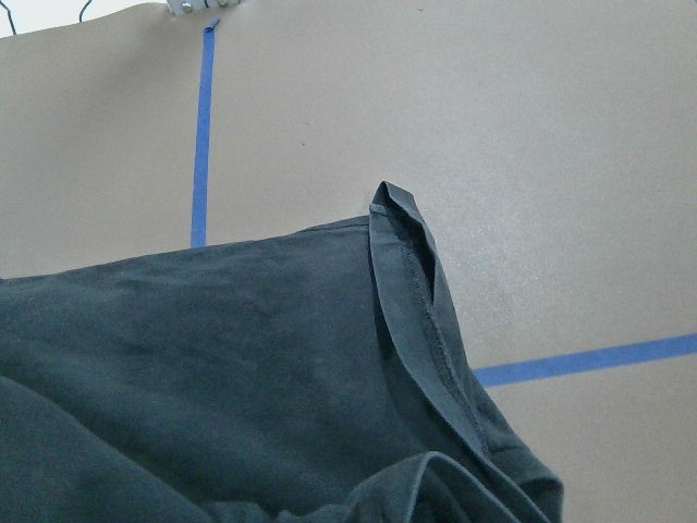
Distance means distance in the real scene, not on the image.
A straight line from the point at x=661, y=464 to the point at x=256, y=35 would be 42 centimeters long.
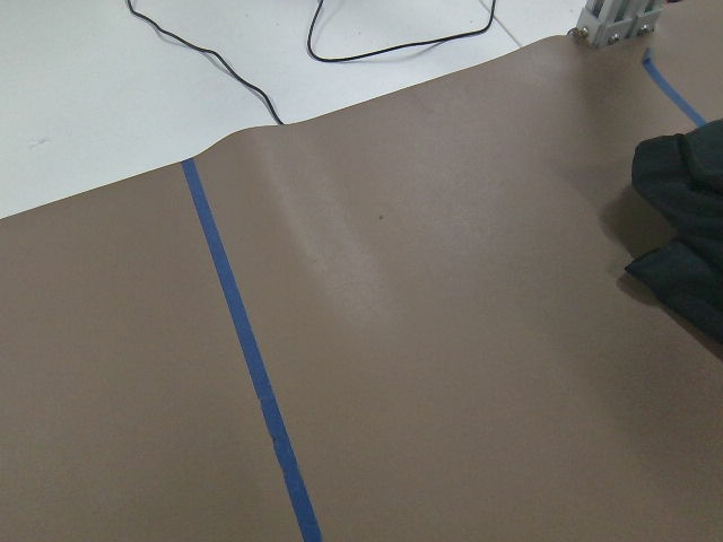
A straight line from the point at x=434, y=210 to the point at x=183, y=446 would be 23 centimeters long.
